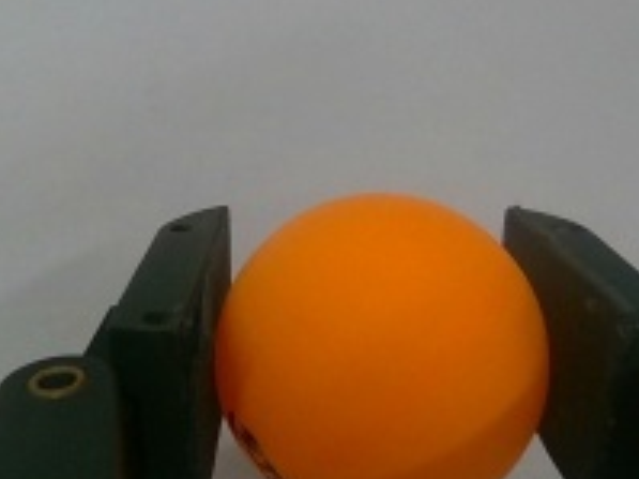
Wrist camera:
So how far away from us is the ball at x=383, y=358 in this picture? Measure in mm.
It's 78 mm away.
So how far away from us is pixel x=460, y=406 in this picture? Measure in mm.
It's 79 mm away.
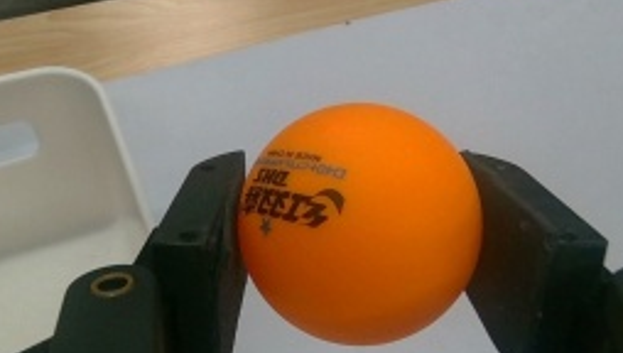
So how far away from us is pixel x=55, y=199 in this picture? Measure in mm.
It's 241 mm away.
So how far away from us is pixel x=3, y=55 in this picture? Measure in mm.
It's 359 mm away.
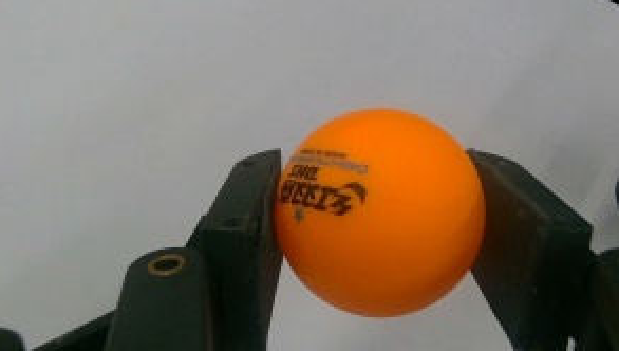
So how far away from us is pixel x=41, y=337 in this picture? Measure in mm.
It's 193 mm away.
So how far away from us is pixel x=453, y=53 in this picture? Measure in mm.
It's 311 mm away.
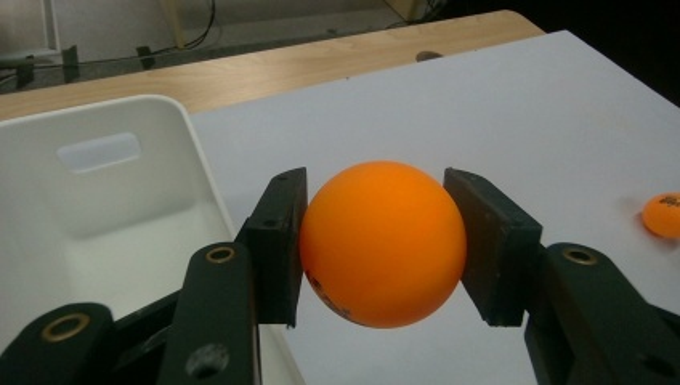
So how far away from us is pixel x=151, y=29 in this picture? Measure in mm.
It's 1536 mm away.
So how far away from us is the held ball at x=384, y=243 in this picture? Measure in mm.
It's 79 mm away.
